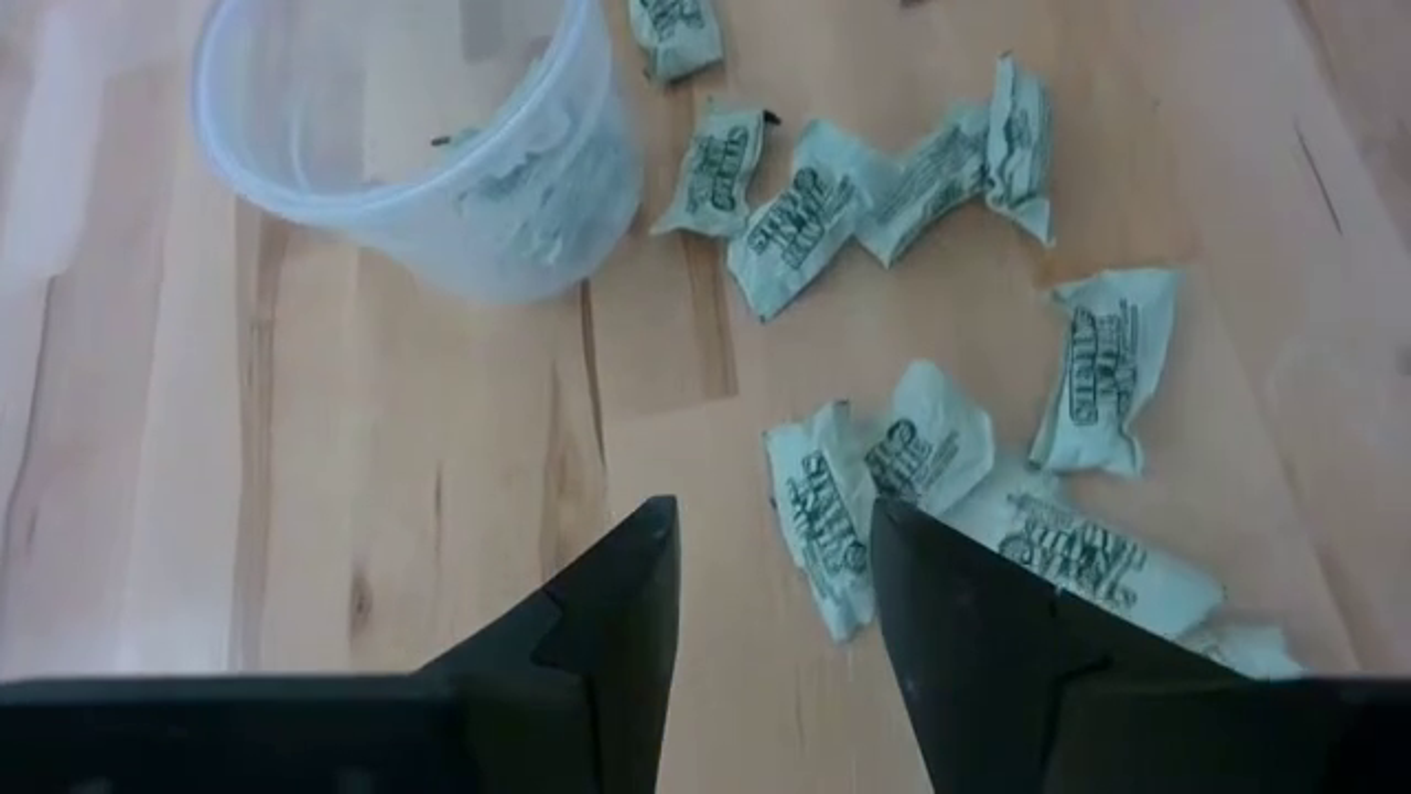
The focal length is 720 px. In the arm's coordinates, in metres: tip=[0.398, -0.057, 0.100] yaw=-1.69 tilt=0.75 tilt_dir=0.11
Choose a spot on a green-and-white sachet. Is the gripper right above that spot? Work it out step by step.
Green-and-white sachet: pixel (825, 495)
Where the gripper would land: (818, 598)
Error right in the image ≈ 0.004 m
Error up in the image ≈ 0.025 m
Image right, in the arm's axes = (cos(yaw), sin(yaw)) = (cos(-1.69), sin(-1.69)) = (-0.119, -0.993)
Image up, in the arm's axes = (-sin(yaw), cos(yaw)) = (0.993, -0.119)
Move = error right * image right + error up * image up = 0.004 * (-0.119, -0.993) + 0.025 * (0.993, -0.119) = (0.024, -0.007) m
Goal = tip + move = (0.398, -0.057) + (0.024, -0.007) = (0.422, -0.064) m
Length of the move = sqrt(0.024^2 + (-0.007)^2) = 0.025 m
Lined up (within 0.02 m)? 0.025 >= 0.02, so no
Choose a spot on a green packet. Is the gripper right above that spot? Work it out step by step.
Green packet: pixel (1118, 305)
Where the gripper would land: (818, 598)
Error right in the image ≈ 0.084 m
Error up in the image ≈ 0.073 m
Image right, in the arm's axes = (cos(yaw), sin(yaw)) = (cos(-1.69), sin(-1.69)) = (-0.119, -0.993)
Image up, in the arm's axes = (-sin(yaw), cos(yaw)) = (0.993, -0.119)
Move = error right * image right + error up * image up = 0.084 * (-0.119, -0.993) + 0.073 * (0.993, -0.119) = (0.062, -0.092) m
Goal = tip + move = (0.398, -0.057) + (0.062, -0.092) = (0.460, -0.149) m
Length of the move = sqrt(0.062^2 + (-0.092)^2) = 0.111 m
Lined up (within 0.02 m)? 0.111 >= 0.02, so no
